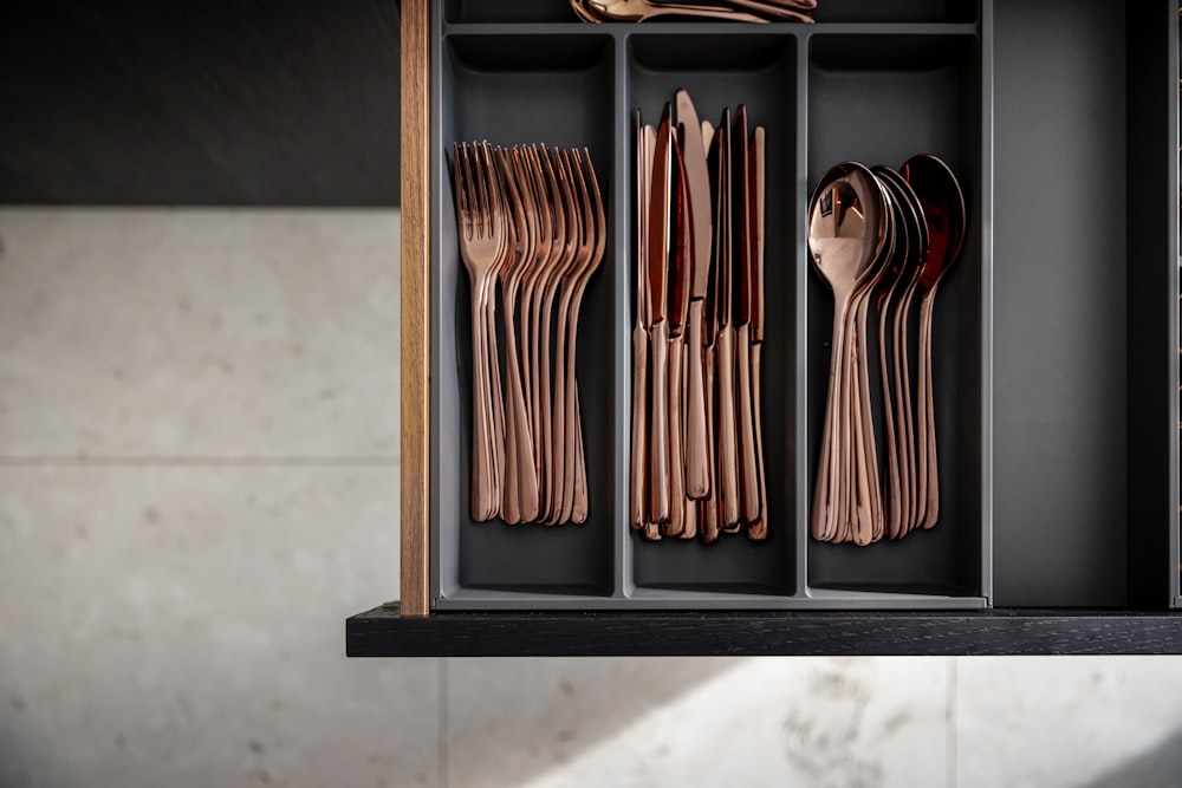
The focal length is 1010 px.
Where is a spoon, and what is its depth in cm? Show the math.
Pixel: (844, 272)
Edges: (826, 538), (851, 162)
Apparent span = √((851 − 826)² + (538 − 162)²) = 377 px
True span ≈ 20.5 cm
Distance from the camera = focal length × true span ÷ apparent span = 1010 × 20.5 ÷ 377 = 54.9 cm
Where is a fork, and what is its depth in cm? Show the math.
Pixel: (481, 274)
Edges: (478, 147), (488, 519)
Apparent span = √((488 − 478)² + (519 − 147)²) = 372 px
True span ≈ 20.4 cm
Distance from the camera = focal length × true span ÷ apparent span = 1010 × 20.4 ÷ 372 = 55.4 cm
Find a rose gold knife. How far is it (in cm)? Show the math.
Pixel: (657, 317)
Edges: (657, 519), (668, 104)
Apparent span = √((668 − 657)² + (519 − 104)²) = 415 px
True span ≈ 22.6 cm
Distance from the camera = focal length × true span ÷ apparent span = 1010 × 22.6 ÷ 415 = 55.0 cm
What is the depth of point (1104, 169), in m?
0.556
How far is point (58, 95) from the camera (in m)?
0.636
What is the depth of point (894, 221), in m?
0.540
